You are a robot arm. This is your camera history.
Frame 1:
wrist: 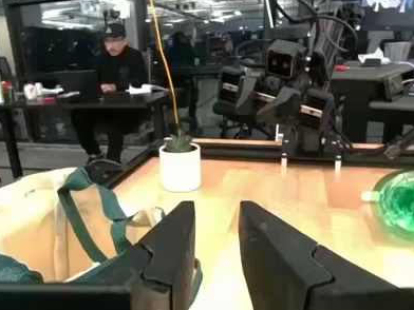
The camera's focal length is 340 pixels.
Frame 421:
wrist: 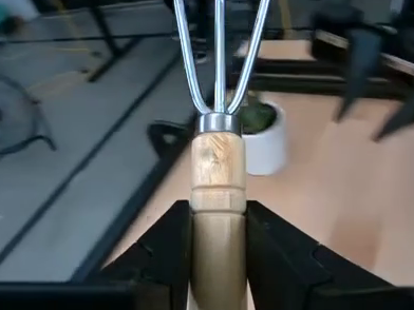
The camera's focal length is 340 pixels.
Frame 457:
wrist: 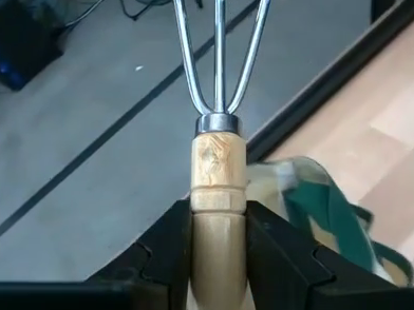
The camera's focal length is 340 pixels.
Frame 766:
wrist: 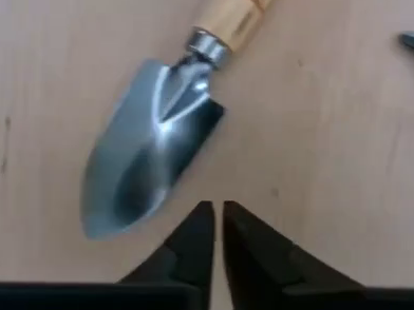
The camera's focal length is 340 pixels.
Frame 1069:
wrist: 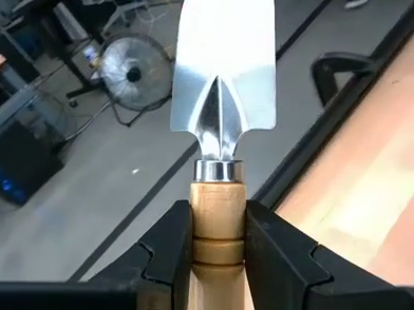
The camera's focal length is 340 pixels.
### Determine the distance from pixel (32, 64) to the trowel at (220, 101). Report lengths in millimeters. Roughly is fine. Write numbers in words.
three thousand seven hundred forty-four millimetres

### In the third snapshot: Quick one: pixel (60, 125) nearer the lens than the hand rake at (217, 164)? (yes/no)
no

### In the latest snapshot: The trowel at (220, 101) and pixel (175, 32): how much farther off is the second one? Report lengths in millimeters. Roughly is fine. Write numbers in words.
three thousand two hundred forty-one millimetres

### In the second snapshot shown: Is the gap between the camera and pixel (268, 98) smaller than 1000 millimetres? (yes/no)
yes

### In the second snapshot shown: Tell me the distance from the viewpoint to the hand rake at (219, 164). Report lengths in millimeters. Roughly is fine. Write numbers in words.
one hundred one millimetres

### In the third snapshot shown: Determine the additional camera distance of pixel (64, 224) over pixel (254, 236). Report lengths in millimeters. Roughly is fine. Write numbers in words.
one thousand four hundred fifty-one millimetres

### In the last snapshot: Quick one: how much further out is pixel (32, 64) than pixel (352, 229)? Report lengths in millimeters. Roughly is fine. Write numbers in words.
two thousand nine hundred seventy-four millimetres

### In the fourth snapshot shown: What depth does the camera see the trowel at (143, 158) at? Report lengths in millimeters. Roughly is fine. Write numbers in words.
one hundred fifteen millimetres

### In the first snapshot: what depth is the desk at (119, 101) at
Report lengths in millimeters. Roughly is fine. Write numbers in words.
two thousand two hundred eleven millimetres

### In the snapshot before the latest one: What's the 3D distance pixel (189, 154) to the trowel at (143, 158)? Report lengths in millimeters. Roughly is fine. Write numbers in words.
sixteen millimetres

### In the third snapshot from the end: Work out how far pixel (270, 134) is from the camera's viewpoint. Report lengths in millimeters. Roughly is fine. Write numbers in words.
three hundred seventy-four millimetres

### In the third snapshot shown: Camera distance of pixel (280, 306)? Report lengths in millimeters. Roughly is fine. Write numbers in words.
seventy-two millimetres

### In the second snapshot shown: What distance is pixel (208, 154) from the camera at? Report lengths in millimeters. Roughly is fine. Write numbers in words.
one hundred three millimetres

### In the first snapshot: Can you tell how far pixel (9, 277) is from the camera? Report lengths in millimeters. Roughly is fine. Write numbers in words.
one hundred sixty millimetres

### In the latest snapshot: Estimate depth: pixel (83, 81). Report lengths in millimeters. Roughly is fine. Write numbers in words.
three thousand one hundred fifty millimetres

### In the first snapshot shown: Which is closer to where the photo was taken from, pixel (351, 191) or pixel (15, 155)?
pixel (351, 191)

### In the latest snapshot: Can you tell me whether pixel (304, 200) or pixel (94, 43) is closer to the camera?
pixel (304, 200)

